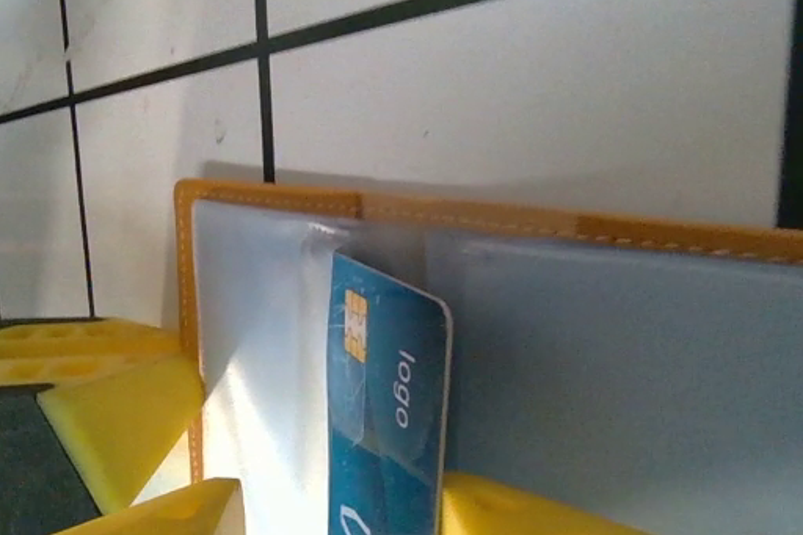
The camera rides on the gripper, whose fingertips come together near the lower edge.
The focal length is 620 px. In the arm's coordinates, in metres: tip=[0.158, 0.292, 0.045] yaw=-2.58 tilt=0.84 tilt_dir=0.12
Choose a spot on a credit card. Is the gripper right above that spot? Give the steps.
Credit card: pixel (385, 416)
Where the gripper would land: (386, 482)
Gap right in the image ≈ -0.002 m
Gap up in the image ≈ 0.010 m
Image right, in the arm's axes = (cos(yaw), sin(yaw)) = (cos(-2.58), sin(-2.58)) = (-0.846, -0.533)
Image up, in the arm's axes = (-sin(yaw), cos(yaw)) = (0.533, -0.846)
Move = gap right × image right + gap up × image up = -0.002 × (-0.846, -0.533) + 0.010 × (0.533, -0.846) = (0.007, -0.007) m
New position = tip + move = (0.158, 0.292) + (0.007, -0.007) = (0.165, 0.285) m
Distance to move = √(0.007² + (-0.007)²) = 0.010 m
Lined up (within 0.02 m)? 0.010 < 0.02, so yes
